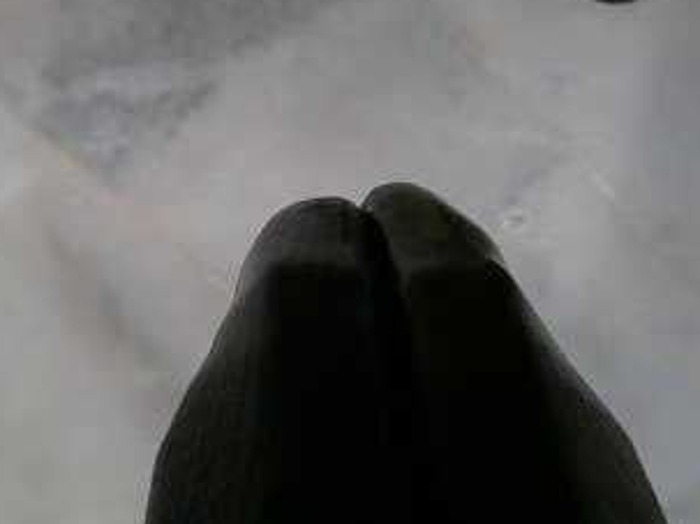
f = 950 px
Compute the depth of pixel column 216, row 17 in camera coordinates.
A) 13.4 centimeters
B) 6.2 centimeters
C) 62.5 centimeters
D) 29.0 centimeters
C
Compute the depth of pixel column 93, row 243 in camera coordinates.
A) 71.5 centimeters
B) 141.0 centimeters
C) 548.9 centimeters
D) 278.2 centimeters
A
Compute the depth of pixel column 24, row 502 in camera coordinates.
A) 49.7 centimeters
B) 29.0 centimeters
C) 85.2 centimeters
C
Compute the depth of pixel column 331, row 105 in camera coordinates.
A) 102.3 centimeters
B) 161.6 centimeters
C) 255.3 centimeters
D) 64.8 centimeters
D
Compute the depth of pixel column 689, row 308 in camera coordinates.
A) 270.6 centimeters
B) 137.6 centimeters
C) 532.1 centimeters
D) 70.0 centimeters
D
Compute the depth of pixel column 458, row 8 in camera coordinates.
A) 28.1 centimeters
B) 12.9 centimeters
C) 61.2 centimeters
C
